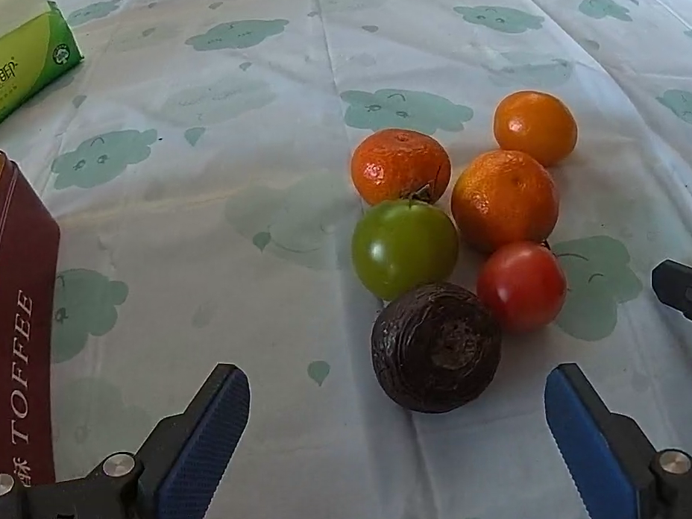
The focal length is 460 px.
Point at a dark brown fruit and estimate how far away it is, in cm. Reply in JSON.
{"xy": [436, 347], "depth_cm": 12.9}
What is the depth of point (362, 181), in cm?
17.4
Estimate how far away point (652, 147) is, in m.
0.23
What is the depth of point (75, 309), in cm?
15.6
